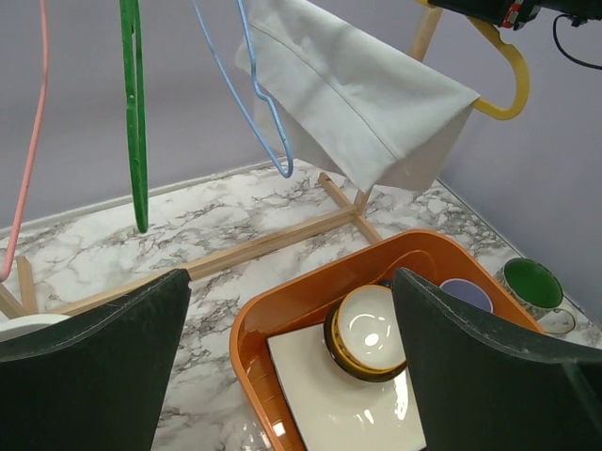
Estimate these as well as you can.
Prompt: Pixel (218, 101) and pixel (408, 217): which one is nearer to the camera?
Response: pixel (218, 101)

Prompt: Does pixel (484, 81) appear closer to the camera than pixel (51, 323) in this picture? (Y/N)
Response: N

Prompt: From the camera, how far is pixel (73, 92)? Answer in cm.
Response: around 55.7 centimetres

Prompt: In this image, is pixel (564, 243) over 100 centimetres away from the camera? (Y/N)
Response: N

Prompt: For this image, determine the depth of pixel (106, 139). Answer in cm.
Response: around 63.7 centimetres

